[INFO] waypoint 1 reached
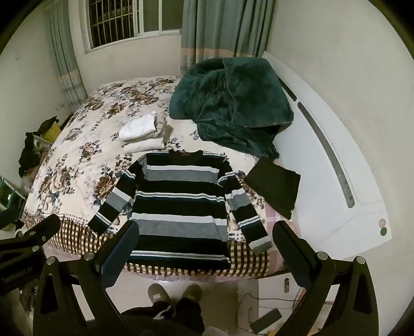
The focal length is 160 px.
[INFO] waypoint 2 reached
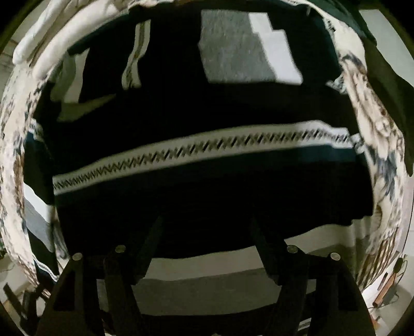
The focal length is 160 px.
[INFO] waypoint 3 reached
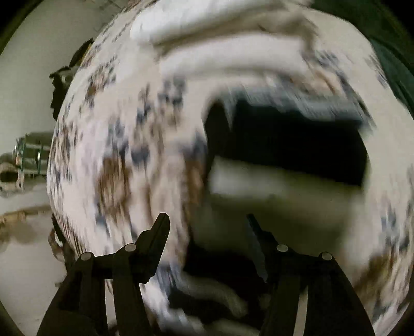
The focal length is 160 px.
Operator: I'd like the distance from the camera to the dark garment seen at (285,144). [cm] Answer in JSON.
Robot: {"estimate_cm": 17.5}
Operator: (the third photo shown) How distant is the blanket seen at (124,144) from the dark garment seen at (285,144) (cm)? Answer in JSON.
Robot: {"estimate_cm": 27.1}
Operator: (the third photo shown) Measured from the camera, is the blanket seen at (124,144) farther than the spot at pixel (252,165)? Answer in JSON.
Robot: {"estimate": true}
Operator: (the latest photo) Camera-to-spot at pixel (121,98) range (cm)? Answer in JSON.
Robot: {"estimate_cm": 28.8}
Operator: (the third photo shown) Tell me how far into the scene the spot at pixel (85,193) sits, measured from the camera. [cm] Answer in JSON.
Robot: {"estimate_cm": 33.0}
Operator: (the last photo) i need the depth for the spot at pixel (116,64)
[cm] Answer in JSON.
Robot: {"estimate_cm": 31.3}
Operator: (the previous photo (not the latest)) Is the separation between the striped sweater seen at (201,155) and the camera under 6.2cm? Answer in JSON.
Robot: {"estimate": false}
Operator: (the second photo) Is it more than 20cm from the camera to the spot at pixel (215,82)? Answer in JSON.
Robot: {"estimate": false}
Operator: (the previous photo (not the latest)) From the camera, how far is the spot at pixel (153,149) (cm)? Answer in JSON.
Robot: {"estimate_cm": 11.2}
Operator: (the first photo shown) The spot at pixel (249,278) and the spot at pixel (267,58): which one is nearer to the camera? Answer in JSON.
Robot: {"estimate": "spot at pixel (249,278)"}
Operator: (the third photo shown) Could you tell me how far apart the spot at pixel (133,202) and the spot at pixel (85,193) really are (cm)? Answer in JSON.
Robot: {"estimate_cm": 20.6}
